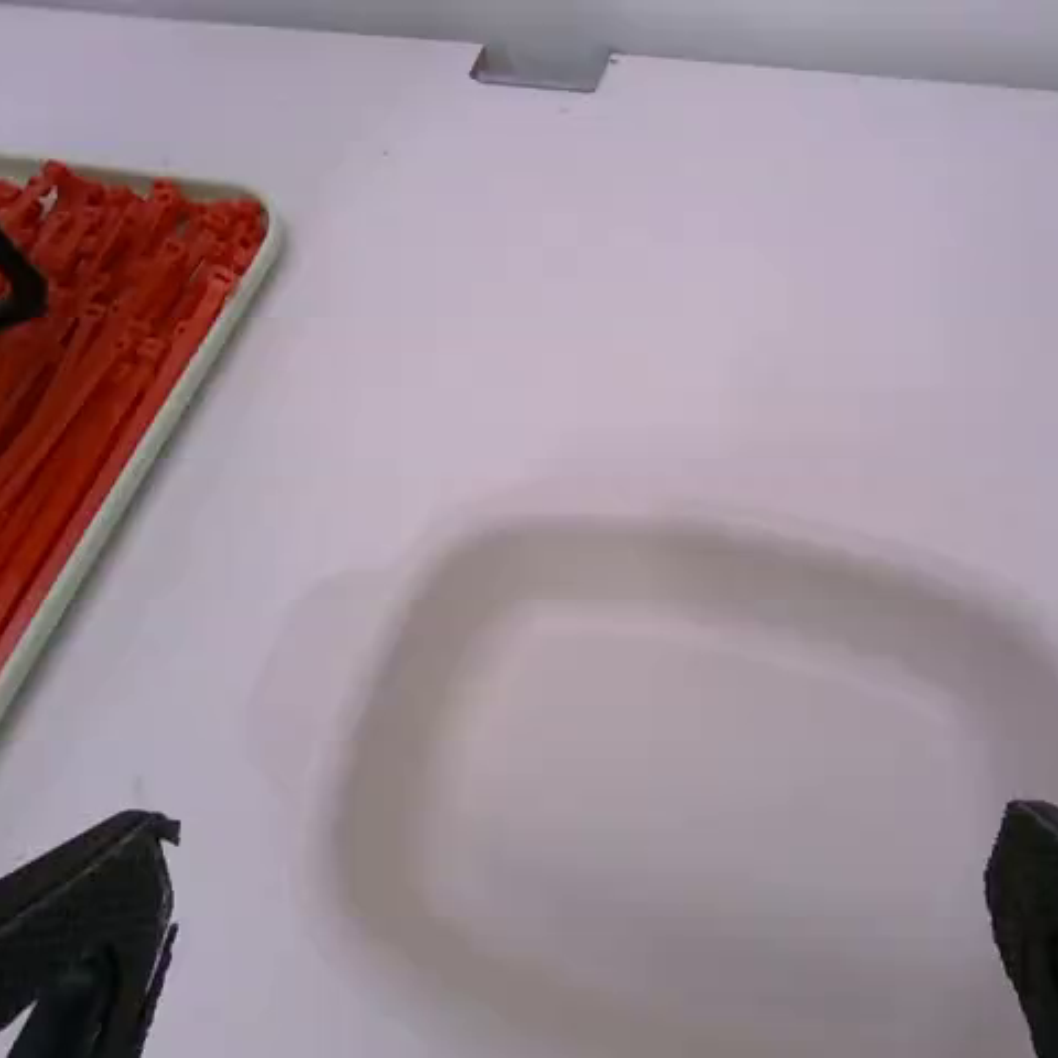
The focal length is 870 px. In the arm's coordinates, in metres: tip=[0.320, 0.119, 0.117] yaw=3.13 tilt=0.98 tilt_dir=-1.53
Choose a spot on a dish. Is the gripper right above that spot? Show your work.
Dish: at (710, 748)
Going straight down, the gripper lands at: (641, 958)
Gap right in the image ≈ 0.022 m
Gap up in the image ≈ 0.054 m
Image right, in the arm's axes = (cos(yaw), sin(yaw)) = (cos(3.13), sin(3.13)) = (-1.000, 0.012)
Image up, in the arm's axes = (-sin(yaw), cos(yaw)) = (-0.012, -1.000)
Move = gap right × image right + gap up × image up = 0.022 × (-1.000, 0.012) + 0.054 × (-0.012, -1.000) = (-0.023, -0.054) m
Target = tip + move = (0.320, 0.119) + (-0.023, -0.054) = (0.297, 0.065) m
Length of the move = √((-0.023)² + (-0.054)²) = 0.059 m
Lined up (within 0.02 m)? 0.059 ≥ 0.02, so no
